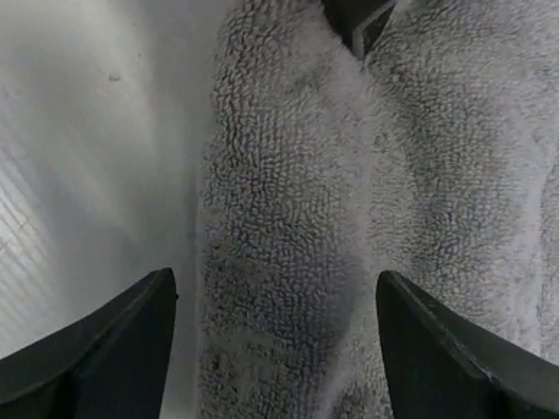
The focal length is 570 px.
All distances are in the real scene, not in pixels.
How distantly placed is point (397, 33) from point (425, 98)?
2.2cm

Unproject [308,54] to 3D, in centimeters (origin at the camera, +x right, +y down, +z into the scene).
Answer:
(0.7, -4.0, 14.8)

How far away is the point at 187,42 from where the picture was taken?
0.567 feet

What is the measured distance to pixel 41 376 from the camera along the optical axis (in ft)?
0.261

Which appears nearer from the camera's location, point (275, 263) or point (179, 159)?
point (275, 263)

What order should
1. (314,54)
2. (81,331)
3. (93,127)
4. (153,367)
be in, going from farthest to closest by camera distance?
(93,127)
(314,54)
(153,367)
(81,331)

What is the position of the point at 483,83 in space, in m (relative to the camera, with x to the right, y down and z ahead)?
(0.064, -0.039, 0.177)

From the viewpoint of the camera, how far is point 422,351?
103 millimetres

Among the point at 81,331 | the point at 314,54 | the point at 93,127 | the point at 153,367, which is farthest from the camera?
the point at 93,127

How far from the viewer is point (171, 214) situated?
0.598 ft

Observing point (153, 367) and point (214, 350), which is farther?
point (214, 350)

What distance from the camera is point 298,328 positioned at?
0.526 ft

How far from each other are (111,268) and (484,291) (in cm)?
12.0

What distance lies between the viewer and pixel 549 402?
0.065 m

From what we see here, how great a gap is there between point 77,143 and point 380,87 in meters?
0.093

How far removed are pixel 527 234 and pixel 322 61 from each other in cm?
9.4

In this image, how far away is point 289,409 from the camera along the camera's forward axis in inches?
6.28

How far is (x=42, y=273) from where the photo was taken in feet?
0.571

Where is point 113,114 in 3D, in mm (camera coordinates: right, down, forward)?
(-50, -28, 171)

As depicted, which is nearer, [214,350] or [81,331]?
[81,331]

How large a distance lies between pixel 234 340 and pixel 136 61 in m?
0.087

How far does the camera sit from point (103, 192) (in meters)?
0.174

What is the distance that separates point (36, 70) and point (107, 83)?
2.0 centimetres
